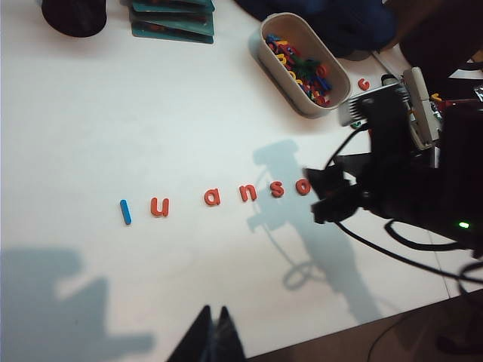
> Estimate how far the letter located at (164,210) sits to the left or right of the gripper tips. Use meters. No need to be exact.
Centering the tool tip on the letter located at (164,210) calls for a sideways translation of 0.10 m left.
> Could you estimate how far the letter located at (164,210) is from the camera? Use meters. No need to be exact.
Along the camera's viewing axis, the letter located at (164,210) is 0.45 m out.
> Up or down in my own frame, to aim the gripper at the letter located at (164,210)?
In the gripper's frame, pointing straight at the letter located at (164,210) requires the gripper to move down.
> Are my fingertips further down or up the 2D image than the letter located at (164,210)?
In the 2D image, the fingertips appear further down.
